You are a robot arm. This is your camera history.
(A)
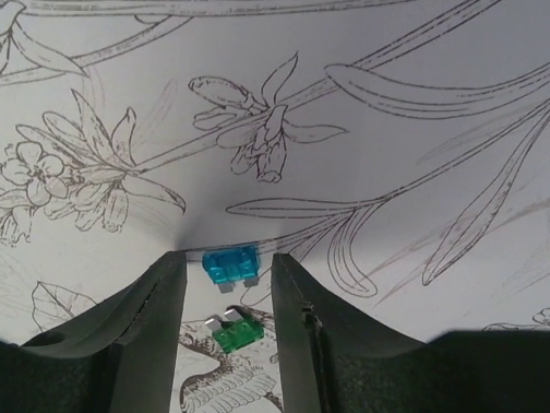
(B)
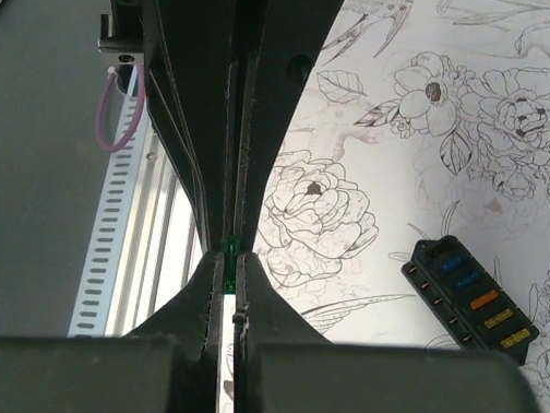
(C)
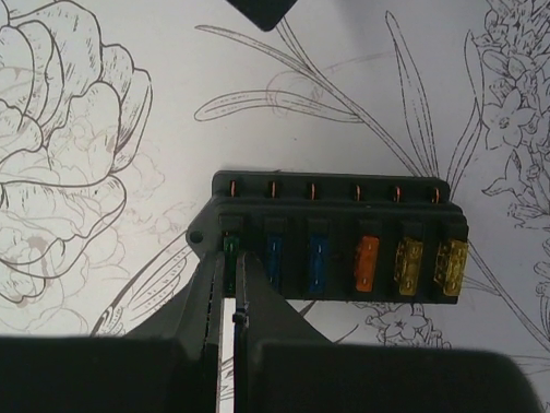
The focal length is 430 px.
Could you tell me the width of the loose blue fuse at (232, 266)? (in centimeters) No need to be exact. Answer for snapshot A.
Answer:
I'd say 2 centimetres.
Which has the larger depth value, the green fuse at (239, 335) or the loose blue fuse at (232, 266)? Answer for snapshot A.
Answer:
My answer is the green fuse.
